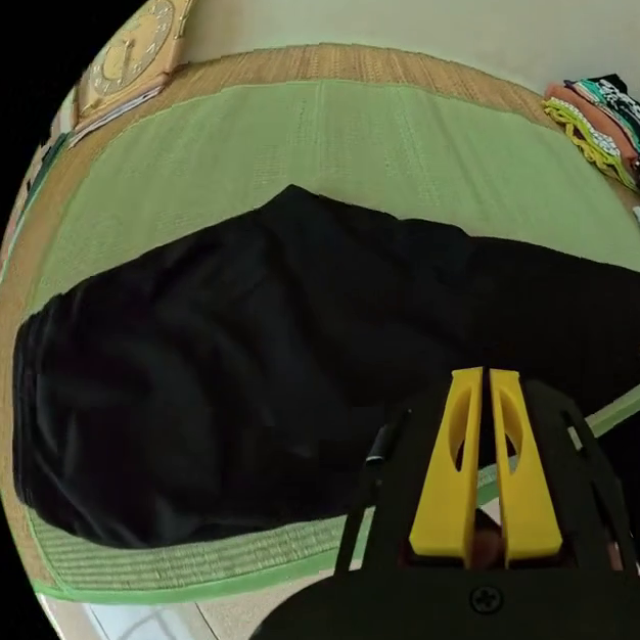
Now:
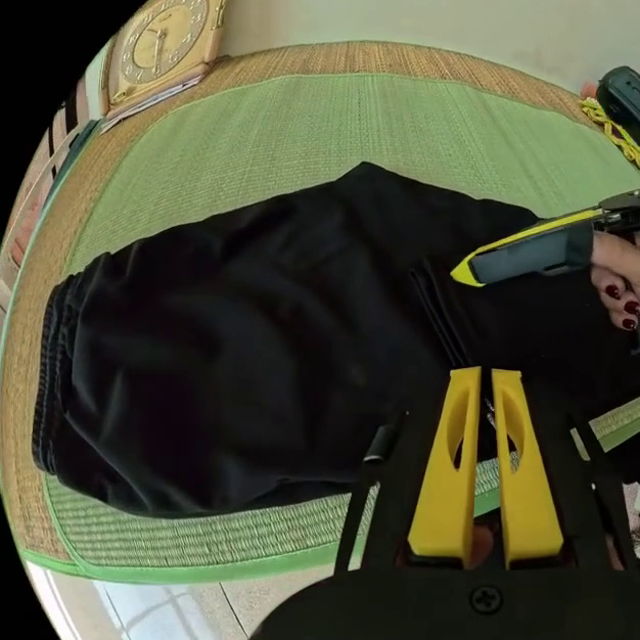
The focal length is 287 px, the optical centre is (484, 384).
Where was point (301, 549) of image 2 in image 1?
[231, 576]
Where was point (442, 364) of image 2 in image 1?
[349, 402]
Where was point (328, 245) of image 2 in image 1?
[246, 280]
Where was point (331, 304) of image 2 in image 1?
[245, 343]
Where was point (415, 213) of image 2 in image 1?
[335, 237]
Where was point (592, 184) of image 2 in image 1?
[543, 191]
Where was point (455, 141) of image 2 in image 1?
[394, 152]
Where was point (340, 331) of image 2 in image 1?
[253, 372]
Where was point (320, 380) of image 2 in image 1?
[234, 422]
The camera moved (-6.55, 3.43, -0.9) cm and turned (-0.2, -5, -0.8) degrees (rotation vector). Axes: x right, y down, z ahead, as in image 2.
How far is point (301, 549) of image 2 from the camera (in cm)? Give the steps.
Same point in image 1: (231, 576)
Lens distortion: too large to triangulate
Depth ≈ 19.8 cm
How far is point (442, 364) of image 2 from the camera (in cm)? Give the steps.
Same point in image 1: (349, 402)
Lens distortion: too large to triangulate
Depth ≈ 27.8 cm
